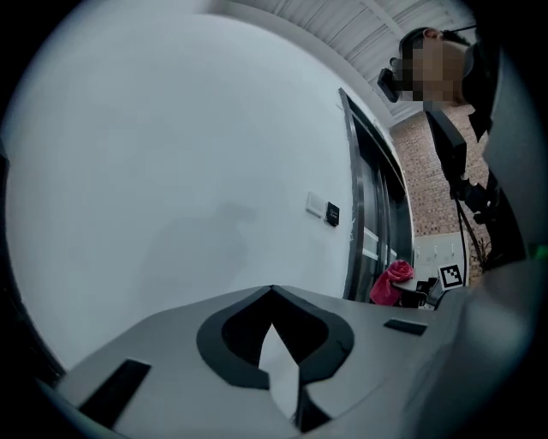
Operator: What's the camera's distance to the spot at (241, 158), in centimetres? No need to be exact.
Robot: Roughly 33 centimetres.
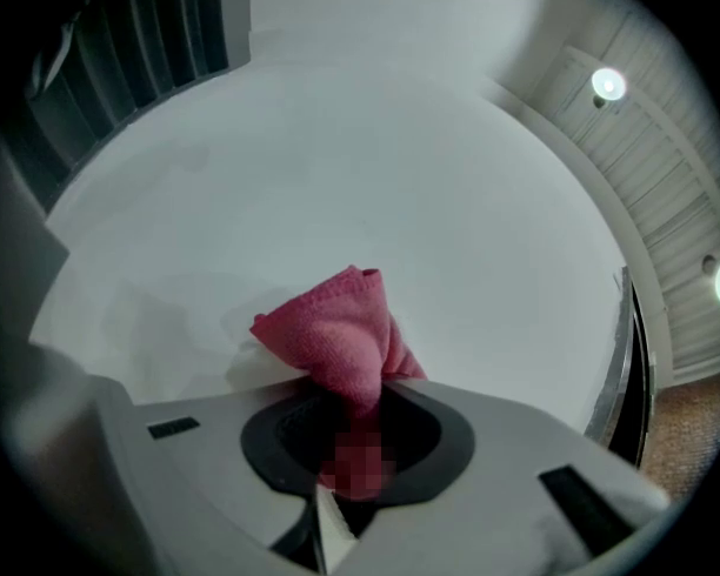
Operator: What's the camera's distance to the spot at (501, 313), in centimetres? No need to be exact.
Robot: Roughly 14 centimetres.
